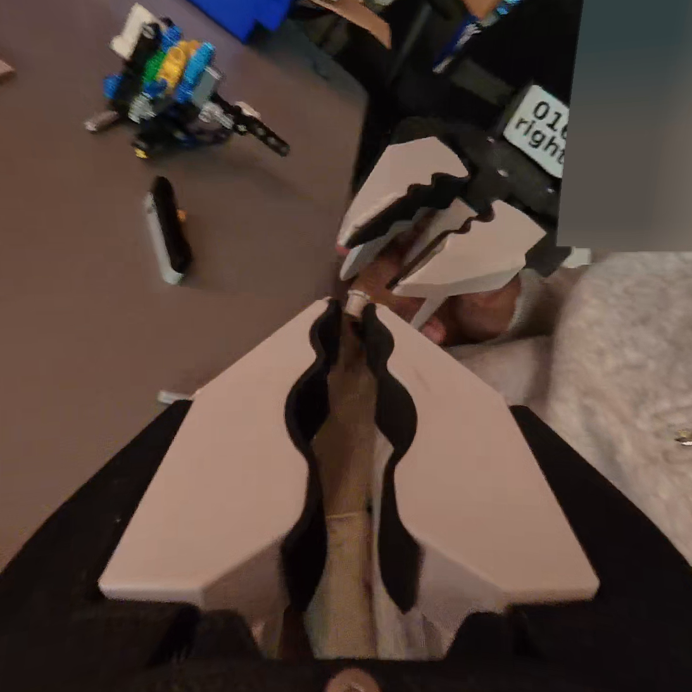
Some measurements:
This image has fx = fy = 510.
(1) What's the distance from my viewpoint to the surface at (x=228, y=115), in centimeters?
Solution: The surface at (x=228, y=115) sits about 27.9 centimeters away.
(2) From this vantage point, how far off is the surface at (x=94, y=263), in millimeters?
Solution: The surface at (x=94, y=263) sits about 213 millimeters away.
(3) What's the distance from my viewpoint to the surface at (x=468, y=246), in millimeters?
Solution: It's 170 millimeters away.
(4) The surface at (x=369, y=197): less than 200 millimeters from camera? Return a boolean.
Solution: True
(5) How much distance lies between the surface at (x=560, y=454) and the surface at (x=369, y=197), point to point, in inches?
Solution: I get 4.3 inches.
